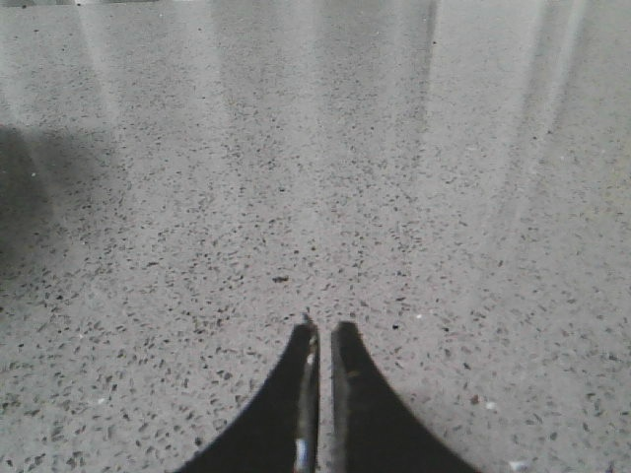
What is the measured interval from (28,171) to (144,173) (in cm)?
6.4

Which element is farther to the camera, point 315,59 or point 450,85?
point 315,59

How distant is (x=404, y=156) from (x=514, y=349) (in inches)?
5.30

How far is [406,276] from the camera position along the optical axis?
19.0 centimetres

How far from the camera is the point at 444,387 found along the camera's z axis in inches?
5.90

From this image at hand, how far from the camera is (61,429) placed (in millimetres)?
142

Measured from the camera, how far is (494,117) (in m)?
0.30

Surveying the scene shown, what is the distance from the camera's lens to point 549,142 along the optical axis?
276mm

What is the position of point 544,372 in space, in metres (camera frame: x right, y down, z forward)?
(0.071, 0.046, 0.153)

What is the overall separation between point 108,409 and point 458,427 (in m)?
0.10

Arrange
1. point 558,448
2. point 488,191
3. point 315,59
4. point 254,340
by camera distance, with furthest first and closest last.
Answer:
1. point 315,59
2. point 488,191
3. point 254,340
4. point 558,448

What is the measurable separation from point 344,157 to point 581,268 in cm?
13.0

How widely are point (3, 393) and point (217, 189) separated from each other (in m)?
0.13

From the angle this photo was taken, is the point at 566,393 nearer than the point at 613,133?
Yes

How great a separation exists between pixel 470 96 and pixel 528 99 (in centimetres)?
3.7

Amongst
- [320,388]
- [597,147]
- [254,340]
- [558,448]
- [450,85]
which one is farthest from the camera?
[450,85]

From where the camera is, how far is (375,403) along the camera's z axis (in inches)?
3.08

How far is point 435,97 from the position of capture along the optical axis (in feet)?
1.09

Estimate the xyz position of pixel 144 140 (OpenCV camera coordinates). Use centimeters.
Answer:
(-10.5, -5.1, 29.0)

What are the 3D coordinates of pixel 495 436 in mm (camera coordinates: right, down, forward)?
(50, 59, 137)

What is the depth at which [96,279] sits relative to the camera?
0.636 feet

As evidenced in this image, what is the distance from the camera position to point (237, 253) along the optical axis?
0.20 meters
